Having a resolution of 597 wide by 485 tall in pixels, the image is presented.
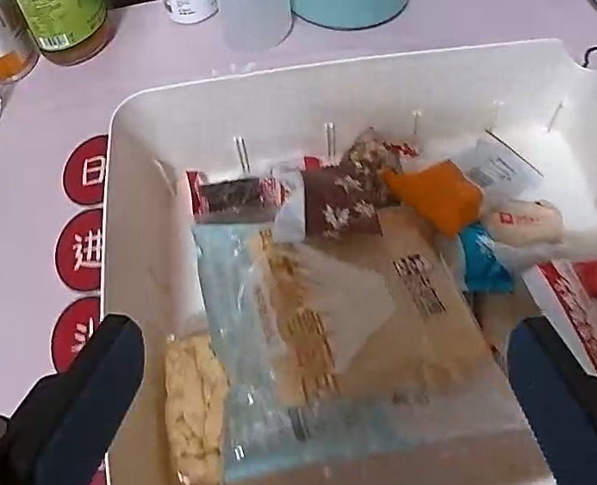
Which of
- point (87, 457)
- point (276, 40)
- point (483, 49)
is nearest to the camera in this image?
point (87, 457)

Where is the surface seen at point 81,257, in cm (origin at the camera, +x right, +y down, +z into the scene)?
(-14.8, 1.3, 34.2)

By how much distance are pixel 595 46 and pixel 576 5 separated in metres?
0.063

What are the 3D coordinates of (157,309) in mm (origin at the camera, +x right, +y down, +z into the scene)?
(-79, 39, 291)

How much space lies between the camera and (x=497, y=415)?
0.211 metres

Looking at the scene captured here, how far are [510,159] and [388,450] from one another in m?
0.240

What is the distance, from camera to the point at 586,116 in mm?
323

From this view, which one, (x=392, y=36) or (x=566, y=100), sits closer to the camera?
(x=566, y=100)

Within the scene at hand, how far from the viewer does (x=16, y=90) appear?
16.73 inches

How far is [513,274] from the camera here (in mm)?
276

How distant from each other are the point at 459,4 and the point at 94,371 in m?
0.465

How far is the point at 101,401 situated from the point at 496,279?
0.762 feet

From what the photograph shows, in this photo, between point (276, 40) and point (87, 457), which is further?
point (276, 40)

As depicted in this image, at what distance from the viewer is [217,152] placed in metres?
0.342

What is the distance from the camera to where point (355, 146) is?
332 millimetres

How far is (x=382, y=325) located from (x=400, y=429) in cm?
4.7

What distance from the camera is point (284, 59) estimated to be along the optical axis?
1.372 ft

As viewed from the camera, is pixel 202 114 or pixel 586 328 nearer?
pixel 586 328

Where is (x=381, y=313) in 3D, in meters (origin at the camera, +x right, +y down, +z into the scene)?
(0.036, 0.031, 0.231)

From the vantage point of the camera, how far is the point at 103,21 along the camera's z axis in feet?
1.387

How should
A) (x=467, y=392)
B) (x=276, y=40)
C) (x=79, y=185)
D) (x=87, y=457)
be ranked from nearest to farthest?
(x=87, y=457), (x=467, y=392), (x=79, y=185), (x=276, y=40)

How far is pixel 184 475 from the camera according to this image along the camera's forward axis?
24.6 centimetres

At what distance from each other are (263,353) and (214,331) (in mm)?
30
